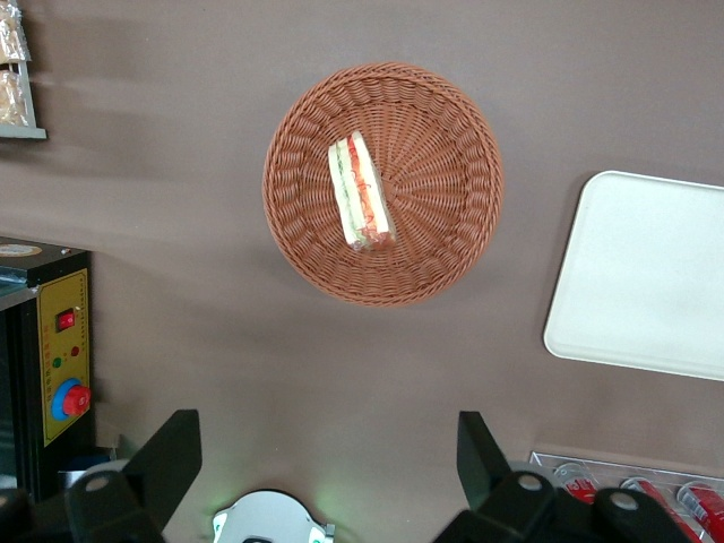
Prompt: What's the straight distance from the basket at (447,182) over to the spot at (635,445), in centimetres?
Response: About 50.2cm.

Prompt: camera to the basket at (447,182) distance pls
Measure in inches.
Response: Roughly 22.4in from the viewpoint.

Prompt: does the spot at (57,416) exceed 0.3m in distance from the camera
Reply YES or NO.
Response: YES.

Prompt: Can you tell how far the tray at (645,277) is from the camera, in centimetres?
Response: 60.2cm, roughly.

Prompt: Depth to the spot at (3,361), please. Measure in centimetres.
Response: I'd estimate 53.1cm.

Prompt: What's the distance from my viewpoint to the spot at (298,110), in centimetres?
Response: 51.2cm, roughly.

